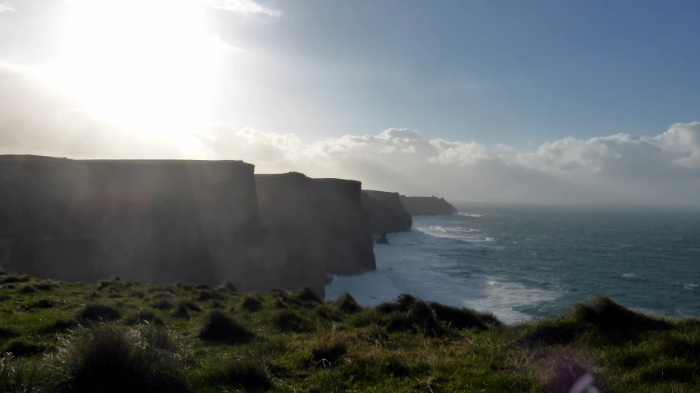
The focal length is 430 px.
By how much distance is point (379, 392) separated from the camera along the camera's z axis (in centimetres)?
576

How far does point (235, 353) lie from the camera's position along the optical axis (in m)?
8.16

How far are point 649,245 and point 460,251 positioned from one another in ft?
117

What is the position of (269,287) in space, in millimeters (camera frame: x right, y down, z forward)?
(-8239, 9284, 44000)

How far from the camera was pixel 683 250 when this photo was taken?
69.9m

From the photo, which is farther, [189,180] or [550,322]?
[189,180]

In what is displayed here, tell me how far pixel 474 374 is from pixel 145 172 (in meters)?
37.8

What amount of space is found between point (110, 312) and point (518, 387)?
10930 millimetres

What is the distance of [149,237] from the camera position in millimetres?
37469

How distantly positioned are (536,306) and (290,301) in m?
26.4

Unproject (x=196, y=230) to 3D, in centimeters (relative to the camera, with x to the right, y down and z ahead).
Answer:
(-1407, 309, 3969)

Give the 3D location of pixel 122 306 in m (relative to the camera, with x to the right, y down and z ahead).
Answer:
(-7.43, 3.60, 14.13)

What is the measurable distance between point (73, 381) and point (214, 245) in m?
36.6

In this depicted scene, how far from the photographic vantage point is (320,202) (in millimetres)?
60062

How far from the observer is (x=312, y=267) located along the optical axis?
48719 mm

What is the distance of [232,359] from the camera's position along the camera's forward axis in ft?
21.6

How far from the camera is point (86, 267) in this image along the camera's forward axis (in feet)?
113

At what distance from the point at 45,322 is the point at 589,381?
11.1 m

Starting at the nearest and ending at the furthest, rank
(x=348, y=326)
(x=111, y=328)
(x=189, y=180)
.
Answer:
(x=111, y=328) < (x=348, y=326) < (x=189, y=180)

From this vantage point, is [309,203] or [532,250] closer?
[309,203]

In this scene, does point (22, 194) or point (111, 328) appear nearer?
point (111, 328)

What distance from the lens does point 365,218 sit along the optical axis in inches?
2542

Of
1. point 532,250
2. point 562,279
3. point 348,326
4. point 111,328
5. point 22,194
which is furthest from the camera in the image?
point 532,250
